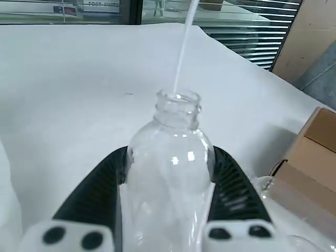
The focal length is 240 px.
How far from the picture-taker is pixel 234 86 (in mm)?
447

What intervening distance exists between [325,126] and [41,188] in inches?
14.00

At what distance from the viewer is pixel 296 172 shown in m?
0.230

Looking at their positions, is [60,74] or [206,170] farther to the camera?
[60,74]

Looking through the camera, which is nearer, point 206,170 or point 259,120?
point 206,170

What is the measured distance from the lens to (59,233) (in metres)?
0.071

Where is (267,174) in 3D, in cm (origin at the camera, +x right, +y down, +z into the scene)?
(11.3, 5.8, 28.8)

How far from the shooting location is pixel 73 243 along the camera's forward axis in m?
0.068

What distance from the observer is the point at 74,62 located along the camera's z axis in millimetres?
408

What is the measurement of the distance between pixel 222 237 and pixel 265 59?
0.859m

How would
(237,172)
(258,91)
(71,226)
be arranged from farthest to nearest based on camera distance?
(258,91) > (237,172) > (71,226)

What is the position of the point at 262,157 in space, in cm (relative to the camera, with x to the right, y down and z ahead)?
(11.6, 4.1, 31.2)

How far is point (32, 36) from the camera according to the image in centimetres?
45.9

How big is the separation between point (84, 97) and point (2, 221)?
188 mm

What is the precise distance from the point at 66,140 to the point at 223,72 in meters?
0.337

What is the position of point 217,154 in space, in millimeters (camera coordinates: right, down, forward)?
(23, 15, 126)

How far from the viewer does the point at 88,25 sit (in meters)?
0.553

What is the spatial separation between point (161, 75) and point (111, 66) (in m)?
0.089

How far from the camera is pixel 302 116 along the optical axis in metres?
0.402

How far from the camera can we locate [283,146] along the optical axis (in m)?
0.333

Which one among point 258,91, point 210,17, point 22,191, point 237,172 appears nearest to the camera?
point 237,172

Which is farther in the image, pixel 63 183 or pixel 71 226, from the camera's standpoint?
pixel 63 183

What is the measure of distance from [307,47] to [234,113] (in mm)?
631
